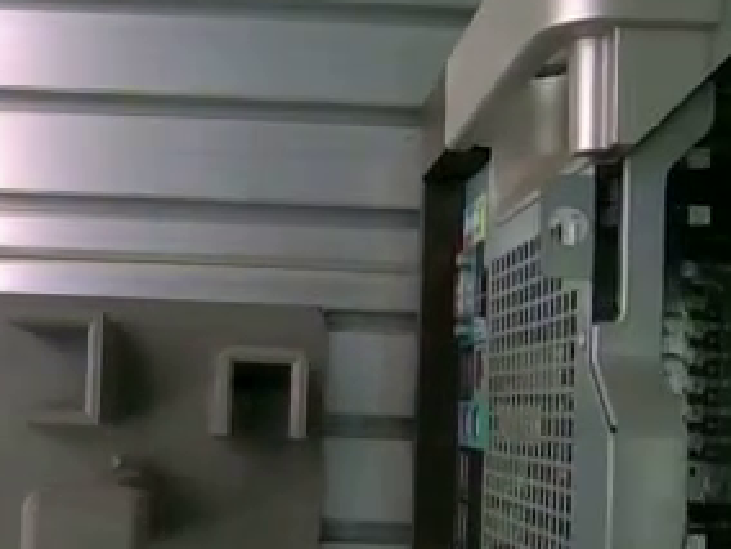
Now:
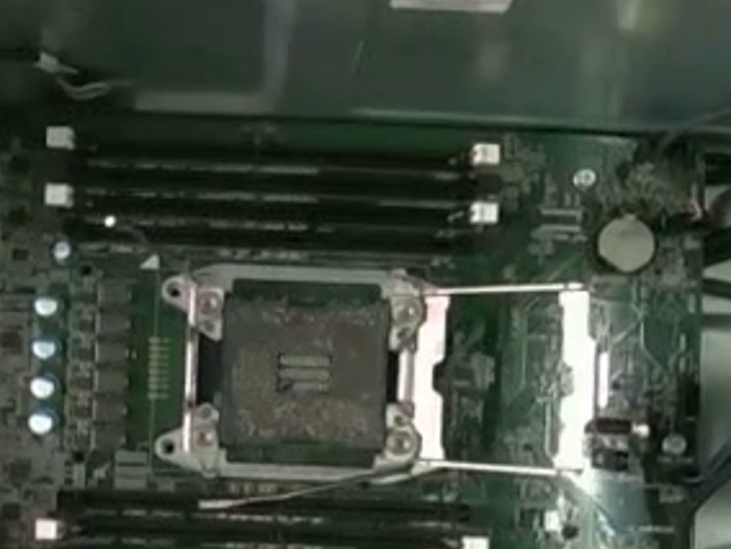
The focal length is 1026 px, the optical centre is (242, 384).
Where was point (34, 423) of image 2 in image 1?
hidden
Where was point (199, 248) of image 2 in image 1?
out of view
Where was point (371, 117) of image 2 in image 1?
out of view
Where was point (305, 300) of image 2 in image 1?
out of view
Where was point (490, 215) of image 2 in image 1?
out of view
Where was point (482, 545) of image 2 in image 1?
out of view
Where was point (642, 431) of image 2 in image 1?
out of view
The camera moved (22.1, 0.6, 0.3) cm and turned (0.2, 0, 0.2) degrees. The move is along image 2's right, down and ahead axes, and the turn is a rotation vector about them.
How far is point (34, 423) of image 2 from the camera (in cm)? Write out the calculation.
In image 1: hidden, so can't triangulate
Depth by eye ≈ 35.6 cm
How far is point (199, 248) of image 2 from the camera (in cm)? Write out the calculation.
In image 1: out of view, so can't triangulate
Depth by eye ≈ 36.5 cm
